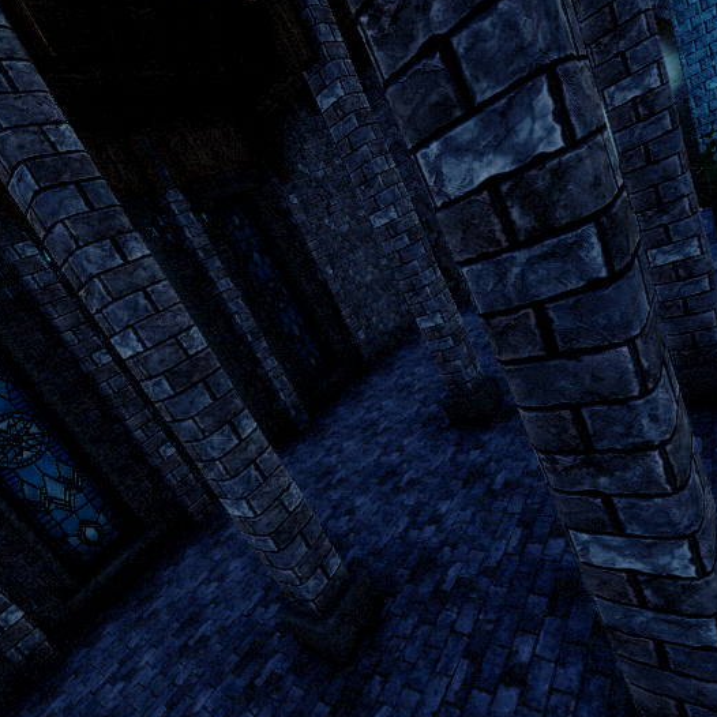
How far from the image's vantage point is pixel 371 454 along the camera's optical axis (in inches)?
301

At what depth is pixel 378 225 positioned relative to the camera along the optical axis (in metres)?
6.30

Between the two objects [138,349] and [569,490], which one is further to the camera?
[138,349]

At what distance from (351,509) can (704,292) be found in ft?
16.6

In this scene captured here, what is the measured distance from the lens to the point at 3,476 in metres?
6.59

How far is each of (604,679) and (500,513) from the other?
200cm

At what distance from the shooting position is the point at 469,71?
1.25 m

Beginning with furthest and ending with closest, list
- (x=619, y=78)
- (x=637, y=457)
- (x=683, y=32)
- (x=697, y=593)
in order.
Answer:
(x=683, y=32) → (x=619, y=78) → (x=697, y=593) → (x=637, y=457)

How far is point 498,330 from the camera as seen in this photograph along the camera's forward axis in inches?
62.3

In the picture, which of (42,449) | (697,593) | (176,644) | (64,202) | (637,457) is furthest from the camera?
(42,449)

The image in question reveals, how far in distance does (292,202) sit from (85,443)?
7.25 m

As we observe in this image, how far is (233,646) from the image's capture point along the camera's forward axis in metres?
4.88

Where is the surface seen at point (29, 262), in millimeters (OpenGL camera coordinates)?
(-5128, 1486, -6932)

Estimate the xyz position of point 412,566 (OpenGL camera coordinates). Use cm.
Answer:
(60, -232, -475)

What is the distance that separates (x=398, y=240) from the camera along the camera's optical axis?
623 centimetres

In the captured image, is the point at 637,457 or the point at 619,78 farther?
the point at 619,78

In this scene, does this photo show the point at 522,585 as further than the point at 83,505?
No

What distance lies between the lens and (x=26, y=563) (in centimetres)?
639

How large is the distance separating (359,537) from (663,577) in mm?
4418

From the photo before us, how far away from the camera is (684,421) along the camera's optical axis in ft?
5.42

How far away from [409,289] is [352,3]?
5212mm

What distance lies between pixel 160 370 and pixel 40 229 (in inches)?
51.0

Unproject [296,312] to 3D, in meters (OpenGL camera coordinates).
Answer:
(-1.59, 1.16, -11.30)
